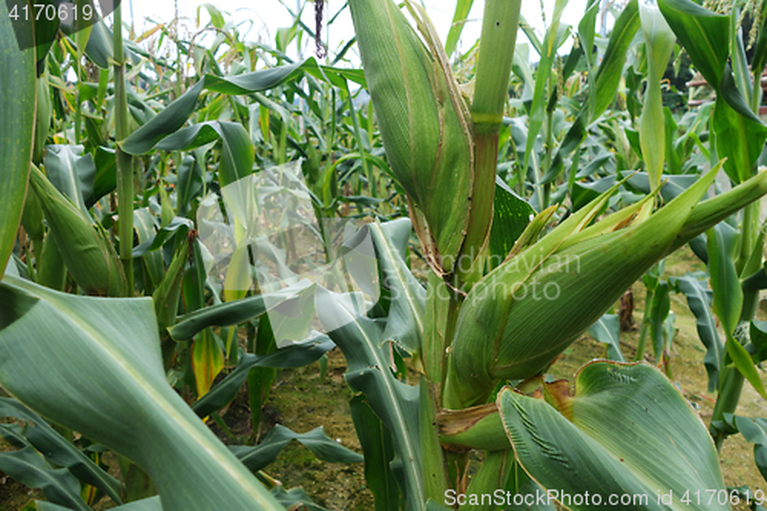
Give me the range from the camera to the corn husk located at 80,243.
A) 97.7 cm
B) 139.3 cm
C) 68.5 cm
C) 68.5 cm
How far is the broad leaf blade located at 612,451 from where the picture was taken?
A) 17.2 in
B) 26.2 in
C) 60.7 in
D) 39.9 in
A) 17.2 in
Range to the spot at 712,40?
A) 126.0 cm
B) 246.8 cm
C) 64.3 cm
C) 64.3 cm
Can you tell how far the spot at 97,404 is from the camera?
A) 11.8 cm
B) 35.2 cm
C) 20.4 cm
B) 35.2 cm
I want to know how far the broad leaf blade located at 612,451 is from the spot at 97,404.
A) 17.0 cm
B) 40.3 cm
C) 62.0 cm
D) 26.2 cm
B) 40.3 cm
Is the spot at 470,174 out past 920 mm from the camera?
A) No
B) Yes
A) No
